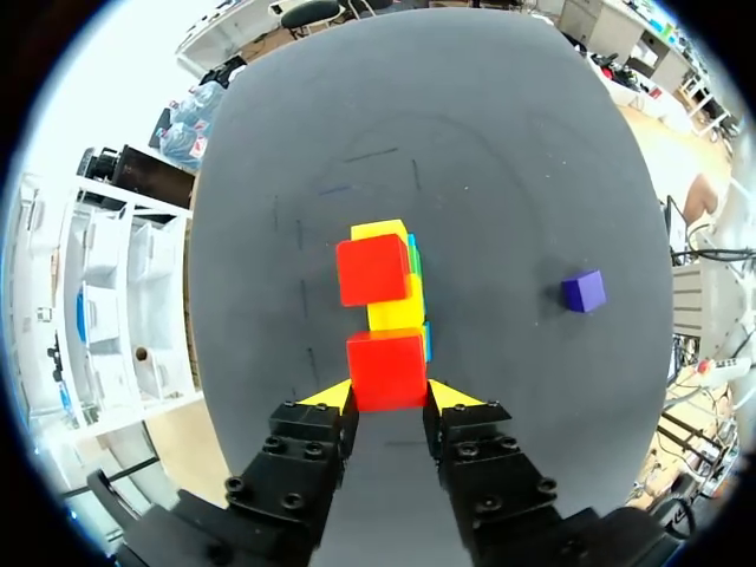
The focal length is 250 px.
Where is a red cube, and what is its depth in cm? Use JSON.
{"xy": [386, 370], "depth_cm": 9.9}
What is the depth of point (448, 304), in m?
0.219
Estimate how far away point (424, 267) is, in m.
0.223
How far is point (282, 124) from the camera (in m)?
0.267
